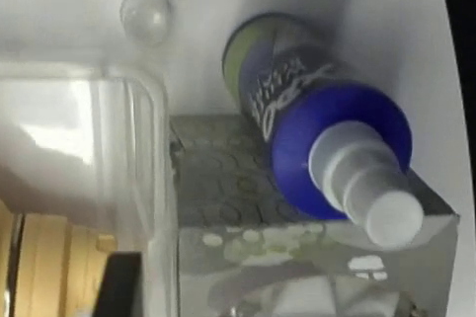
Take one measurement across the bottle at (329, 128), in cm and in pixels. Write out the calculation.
Physical size ≈ 4.6 cm
Edge pixels: (278, 186), (368, 85)
Size in the image = sqrt((368 - 278)^2 + (186 - 85)^2) = 135 px
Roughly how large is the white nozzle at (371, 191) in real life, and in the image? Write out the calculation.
Physical size ≈ 4.6 cm
Edge pixels: (326, 129), (408, 243)
Size in the image = sqrt((408 - 326)^2 + (243 - 129)^2) = 140 px
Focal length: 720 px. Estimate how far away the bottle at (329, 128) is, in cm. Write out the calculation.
Depth = focal length * physical size / size in the image = 720 * 4.6 / 135 = 24.5 cm
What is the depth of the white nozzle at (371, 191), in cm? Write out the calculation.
Depth = focal length * physical size / size in the image = 720 * 4.6 / 140 = 23.7 cm
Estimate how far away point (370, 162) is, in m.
0.226
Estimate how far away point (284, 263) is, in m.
0.276
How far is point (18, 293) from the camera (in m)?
0.329
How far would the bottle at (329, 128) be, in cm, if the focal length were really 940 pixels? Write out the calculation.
Depth = focal length * physical size / size in the image = 940 * 4.6 / 135 = 32.0 cm
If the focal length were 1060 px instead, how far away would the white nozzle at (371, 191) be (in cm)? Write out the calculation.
Depth = focal length * physical size / size in the image = 1060 * 4.6 / 140 = 34.8 cm
